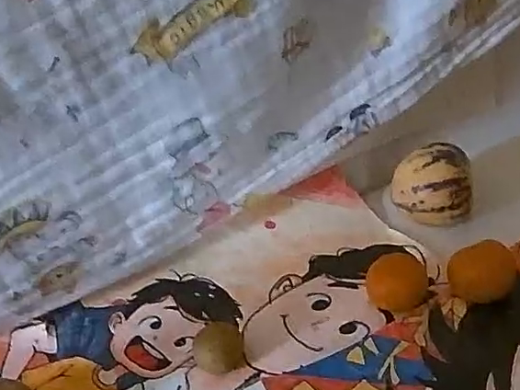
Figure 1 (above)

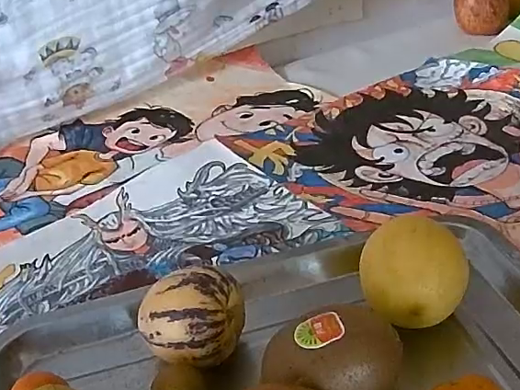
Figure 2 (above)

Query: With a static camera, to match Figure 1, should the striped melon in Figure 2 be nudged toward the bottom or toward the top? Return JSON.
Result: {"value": "toward the top"}
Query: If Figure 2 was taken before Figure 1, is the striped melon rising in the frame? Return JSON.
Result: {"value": "yes"}
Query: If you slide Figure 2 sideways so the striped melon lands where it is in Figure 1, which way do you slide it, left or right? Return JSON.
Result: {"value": "right"}
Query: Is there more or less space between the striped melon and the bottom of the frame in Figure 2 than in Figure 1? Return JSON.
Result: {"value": "less"}
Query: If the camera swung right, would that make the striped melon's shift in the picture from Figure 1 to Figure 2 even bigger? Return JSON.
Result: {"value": "yes"}
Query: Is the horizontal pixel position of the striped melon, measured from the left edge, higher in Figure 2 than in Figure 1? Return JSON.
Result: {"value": "no"}
